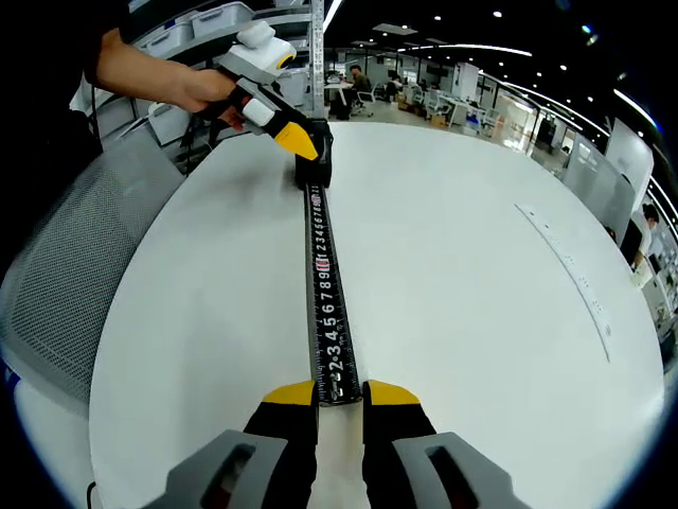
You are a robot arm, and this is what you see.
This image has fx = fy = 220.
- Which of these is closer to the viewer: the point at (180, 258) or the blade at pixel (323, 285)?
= blade at pixel (323, 285)
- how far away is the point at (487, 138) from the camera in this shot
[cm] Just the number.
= 323.2
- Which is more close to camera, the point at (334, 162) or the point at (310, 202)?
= point at (310, 202)
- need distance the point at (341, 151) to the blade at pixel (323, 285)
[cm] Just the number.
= 30.5
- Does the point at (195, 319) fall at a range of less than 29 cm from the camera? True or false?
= true
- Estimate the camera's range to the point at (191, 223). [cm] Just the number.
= 23.4
